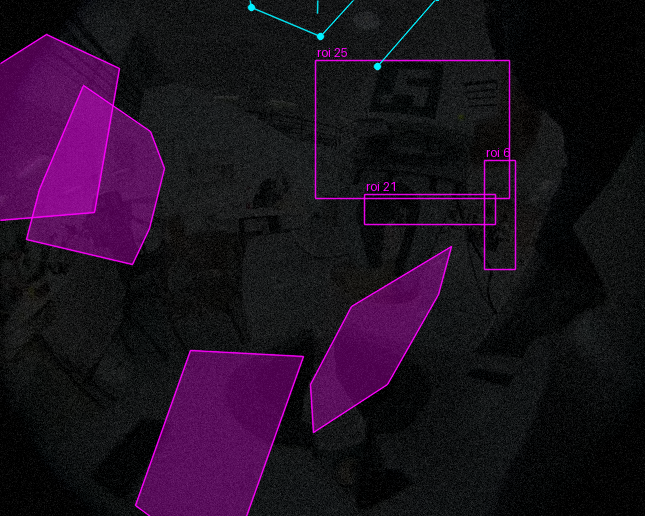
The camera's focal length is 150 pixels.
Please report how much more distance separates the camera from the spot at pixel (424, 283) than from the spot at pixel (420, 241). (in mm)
Around 186 mm
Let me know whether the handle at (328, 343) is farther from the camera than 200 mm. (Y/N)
N
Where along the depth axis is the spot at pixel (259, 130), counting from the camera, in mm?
Around 2438 mm
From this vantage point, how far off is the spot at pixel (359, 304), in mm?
Around 91 mm
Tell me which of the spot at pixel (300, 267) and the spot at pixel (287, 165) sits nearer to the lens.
The spot at pixel (300, 267)
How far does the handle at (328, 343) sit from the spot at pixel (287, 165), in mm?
Around 3650 mm
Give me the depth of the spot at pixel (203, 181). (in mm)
Around 2228 mm
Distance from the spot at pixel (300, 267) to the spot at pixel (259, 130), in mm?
Around 3577 mm
